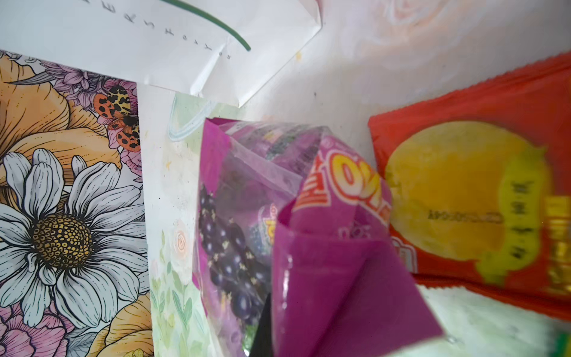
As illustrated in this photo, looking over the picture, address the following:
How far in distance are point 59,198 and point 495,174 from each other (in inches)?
23.95

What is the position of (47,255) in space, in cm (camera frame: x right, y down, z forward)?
(-44.3, 13.3, 35.2)

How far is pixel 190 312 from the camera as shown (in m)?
0.306

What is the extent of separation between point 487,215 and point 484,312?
5.4 centimetres

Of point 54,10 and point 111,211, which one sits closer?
point 54,10

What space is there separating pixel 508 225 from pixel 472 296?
4.7 cm

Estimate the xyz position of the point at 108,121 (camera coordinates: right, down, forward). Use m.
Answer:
(-0.416, -0.124, 0.464)

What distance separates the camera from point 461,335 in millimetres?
111

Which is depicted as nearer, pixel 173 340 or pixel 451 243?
pixel 451 243

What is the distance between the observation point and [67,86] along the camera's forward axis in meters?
0.422

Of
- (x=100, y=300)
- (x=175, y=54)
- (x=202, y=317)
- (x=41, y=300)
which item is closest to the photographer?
(x=175, y=54)

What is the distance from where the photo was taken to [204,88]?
18.6 centimetres

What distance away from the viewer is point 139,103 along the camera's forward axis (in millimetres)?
467

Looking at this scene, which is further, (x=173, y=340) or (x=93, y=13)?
(x=173, y=340)

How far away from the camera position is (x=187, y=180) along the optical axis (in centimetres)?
31.3

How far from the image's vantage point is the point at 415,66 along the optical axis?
0.129m

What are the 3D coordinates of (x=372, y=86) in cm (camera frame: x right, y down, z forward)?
(5.9, -5.8, 14.3)

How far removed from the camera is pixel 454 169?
0.331ft

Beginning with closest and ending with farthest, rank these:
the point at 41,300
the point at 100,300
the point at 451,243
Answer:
the point at 451,243
the point at 41,300
the point at 100,300

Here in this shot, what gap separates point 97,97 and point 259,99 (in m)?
0.482

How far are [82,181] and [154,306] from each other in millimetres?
289

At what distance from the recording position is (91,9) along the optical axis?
106 millimetres

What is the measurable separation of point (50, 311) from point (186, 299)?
27.3cm
